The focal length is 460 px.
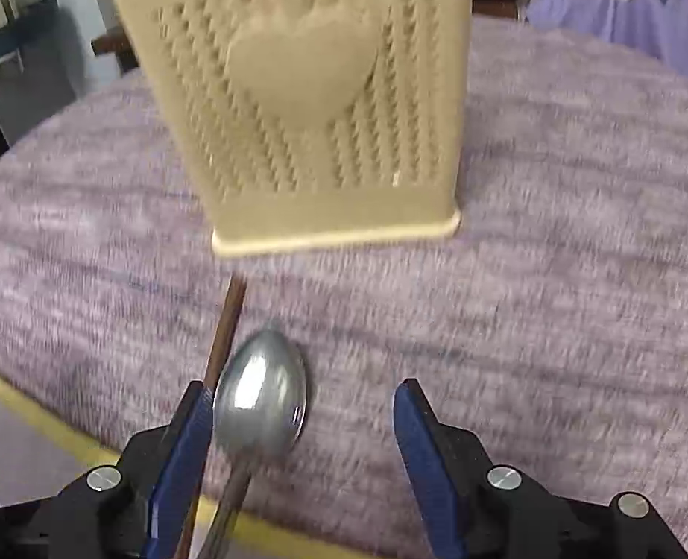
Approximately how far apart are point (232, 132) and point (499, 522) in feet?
0.57

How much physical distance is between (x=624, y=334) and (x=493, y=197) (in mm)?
109

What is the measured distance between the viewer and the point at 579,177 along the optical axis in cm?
25.6

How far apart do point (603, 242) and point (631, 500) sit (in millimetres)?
183

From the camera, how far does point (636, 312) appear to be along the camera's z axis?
186 millimetres

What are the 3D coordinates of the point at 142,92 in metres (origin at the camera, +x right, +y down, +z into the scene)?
(-0.213, -0.201, 0.429)

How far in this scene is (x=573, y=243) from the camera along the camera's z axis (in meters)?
0.22

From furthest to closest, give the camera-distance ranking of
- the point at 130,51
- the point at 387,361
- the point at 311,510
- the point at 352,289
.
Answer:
the point at 130,51 → the point at 352,289 → the point at 387,361 → the point at 311,510

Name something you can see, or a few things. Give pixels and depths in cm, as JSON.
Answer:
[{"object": "metal spoon", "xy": [260, 401], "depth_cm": 15.8}, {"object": "cream perforated utensil holder", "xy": [317, 92], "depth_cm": 17.1}, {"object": "brown chopstick", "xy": [219, 345], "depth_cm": 19.4}]

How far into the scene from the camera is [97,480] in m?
0.07

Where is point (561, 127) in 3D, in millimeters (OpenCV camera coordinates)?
(162, -110, 298)

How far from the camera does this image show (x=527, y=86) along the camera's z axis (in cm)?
34.3

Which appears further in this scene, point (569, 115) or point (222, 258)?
point (569, 115)

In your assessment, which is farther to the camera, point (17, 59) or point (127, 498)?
point (17, 59)

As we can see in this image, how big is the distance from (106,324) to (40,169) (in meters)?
0.24

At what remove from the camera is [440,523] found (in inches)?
3.01

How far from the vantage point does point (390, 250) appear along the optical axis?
0.23 meters

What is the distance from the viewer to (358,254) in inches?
9.06
